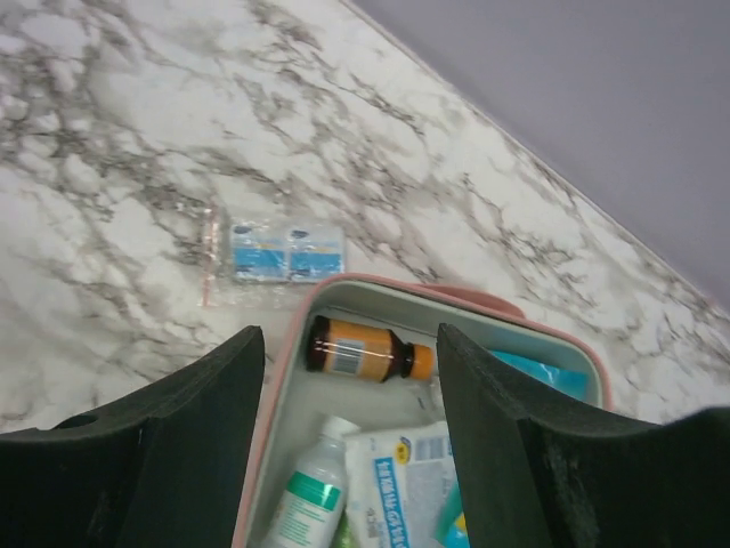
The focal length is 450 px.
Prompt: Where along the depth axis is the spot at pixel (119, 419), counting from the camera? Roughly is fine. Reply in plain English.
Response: That's 7 centimetres.

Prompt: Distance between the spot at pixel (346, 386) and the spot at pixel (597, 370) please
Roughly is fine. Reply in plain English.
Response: Roughly 20 centimetres.

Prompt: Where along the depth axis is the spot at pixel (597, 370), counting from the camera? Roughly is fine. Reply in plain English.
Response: It's 36 centimetres away.

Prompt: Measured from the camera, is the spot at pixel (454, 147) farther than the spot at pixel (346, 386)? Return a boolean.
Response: true

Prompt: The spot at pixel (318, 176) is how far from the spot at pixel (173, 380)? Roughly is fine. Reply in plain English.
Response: Roughly 36 centimetres in a straight line.

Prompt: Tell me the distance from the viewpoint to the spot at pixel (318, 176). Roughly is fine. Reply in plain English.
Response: Maybe 43 centimetres.

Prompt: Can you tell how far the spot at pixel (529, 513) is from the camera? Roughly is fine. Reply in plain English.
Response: 6 centimetres.

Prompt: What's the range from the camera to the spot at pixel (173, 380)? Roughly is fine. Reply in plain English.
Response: It's about 10 centimetres away.

